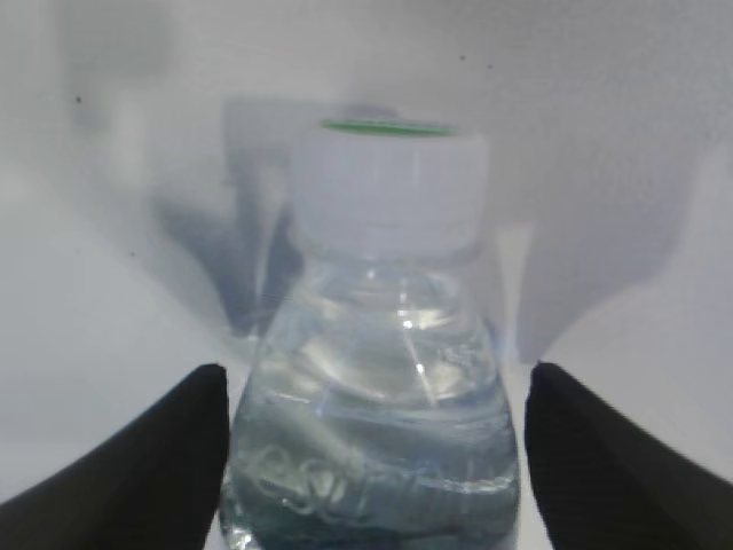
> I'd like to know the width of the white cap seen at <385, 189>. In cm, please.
2.9 centimeters
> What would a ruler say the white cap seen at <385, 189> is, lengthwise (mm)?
42 millimeters
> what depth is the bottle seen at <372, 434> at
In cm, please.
12.5 centimeters
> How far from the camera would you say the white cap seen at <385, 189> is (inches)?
4.7 inches
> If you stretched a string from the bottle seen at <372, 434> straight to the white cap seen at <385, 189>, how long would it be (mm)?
54 millimeters
